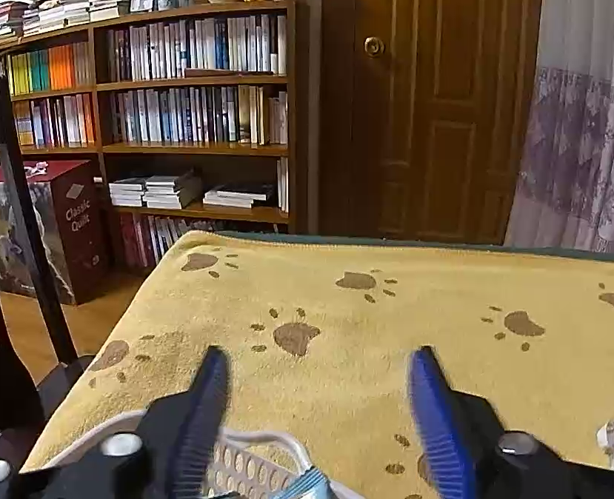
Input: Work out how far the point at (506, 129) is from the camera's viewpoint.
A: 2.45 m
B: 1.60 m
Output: B
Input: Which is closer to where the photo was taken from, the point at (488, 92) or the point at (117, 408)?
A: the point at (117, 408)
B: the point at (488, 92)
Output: A
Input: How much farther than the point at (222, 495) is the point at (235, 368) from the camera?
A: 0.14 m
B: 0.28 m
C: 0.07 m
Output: A
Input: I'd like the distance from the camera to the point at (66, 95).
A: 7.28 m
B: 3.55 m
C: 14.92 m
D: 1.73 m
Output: D
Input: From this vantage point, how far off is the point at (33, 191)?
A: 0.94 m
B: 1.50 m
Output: B
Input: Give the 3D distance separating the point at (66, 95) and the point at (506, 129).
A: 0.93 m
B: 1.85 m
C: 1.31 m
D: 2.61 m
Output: B
